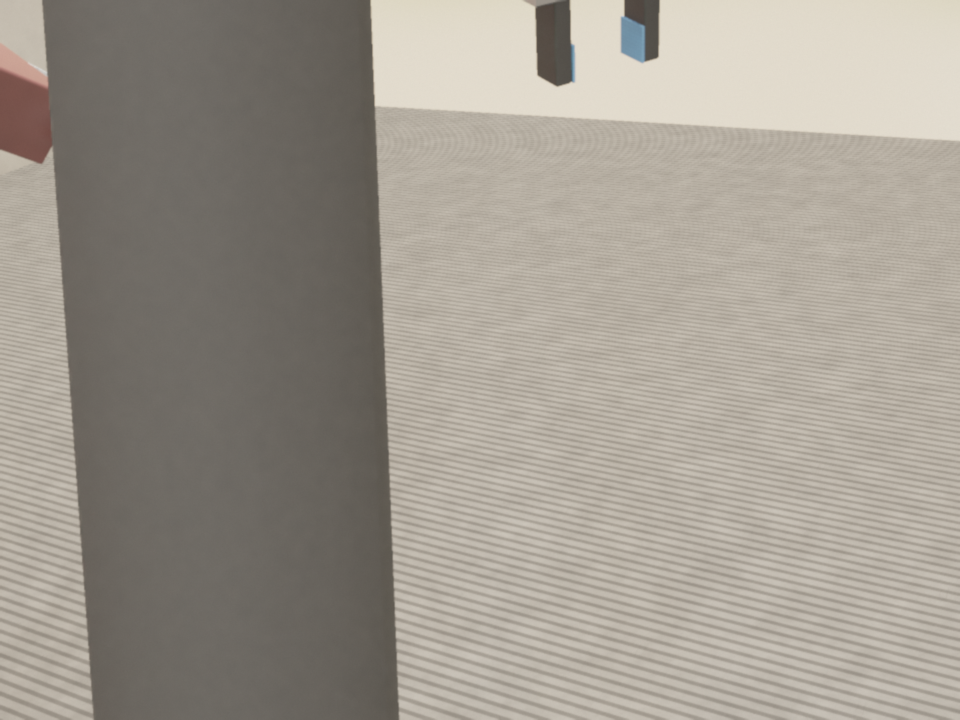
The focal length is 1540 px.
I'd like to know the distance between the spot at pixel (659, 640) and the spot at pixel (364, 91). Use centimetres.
197.4 cm

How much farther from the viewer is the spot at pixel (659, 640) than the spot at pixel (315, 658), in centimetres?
190.5 cm

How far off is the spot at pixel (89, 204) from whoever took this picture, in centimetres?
26.2 cm

